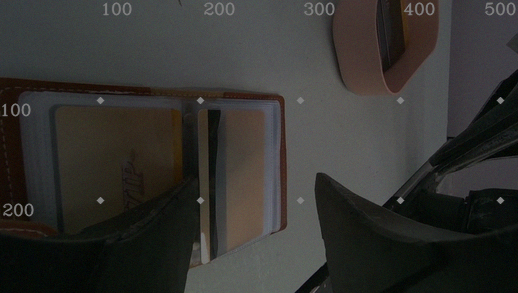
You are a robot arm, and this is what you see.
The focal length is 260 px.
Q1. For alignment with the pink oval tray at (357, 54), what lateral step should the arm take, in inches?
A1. Right by 3.4 in

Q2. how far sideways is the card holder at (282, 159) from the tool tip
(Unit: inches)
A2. Right by 0.8 in

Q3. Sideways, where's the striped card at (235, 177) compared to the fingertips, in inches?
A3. Left by 0.5 in

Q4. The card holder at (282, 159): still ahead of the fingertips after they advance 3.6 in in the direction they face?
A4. No

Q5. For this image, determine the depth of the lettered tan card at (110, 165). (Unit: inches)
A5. 4.3 in

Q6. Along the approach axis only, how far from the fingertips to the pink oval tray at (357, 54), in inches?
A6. 4.8 in

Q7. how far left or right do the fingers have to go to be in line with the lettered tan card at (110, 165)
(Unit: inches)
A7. Left by 2.4 in

